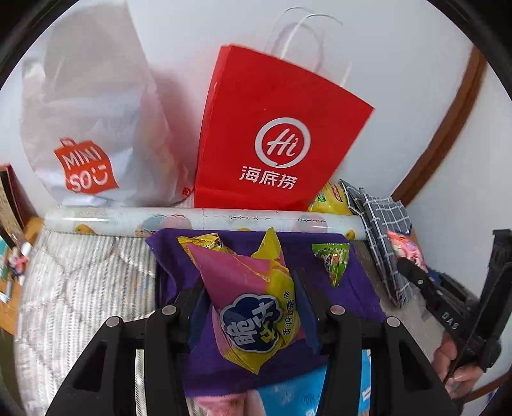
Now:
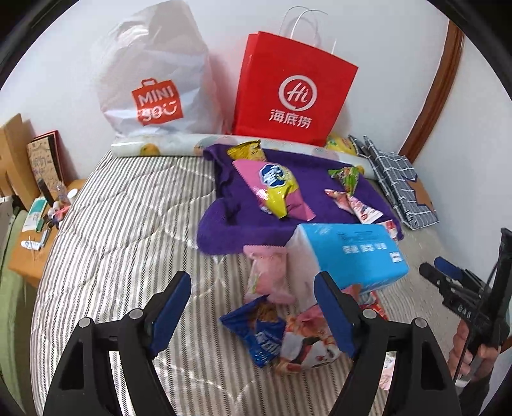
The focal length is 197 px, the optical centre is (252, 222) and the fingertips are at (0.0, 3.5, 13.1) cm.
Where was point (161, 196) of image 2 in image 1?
[101, 310]
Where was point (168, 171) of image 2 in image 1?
[107, 265]
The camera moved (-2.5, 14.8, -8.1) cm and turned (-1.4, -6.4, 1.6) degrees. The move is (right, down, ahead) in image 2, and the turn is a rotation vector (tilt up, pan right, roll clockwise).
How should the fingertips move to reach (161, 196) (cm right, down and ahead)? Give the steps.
In image 1: (101, 310)
Lens distortion: too large to triangulate
Estimated depth ≈ 27.3 cm
Right of the camera ≈ -13.6 cm
Down from the camera ≈ -3.9 cm
From the fingertips = (right, down, depth) − fingertips = (-13.6, -3.9, 27.3) − (0.0, 3.5, 13.1) = (-13.6, -7.4, 14.2) cm
Between the fingers? no
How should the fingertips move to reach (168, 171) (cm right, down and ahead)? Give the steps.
In image 1: (107, 265)
Lens distortion: too large to triangulate
Estimated depth ≈ 31.5 cm
Right of the camera ≈ -14.6 cm
Down from the camera ≈ -8.8 cm
From the fingertips = (right, down, depth) − fingertips = (-14.6, -8.8, 31.5) − (0.0, 3.5, 13.1) = (-14.6, -12.3, 18.4) cm
Between the fingers? no
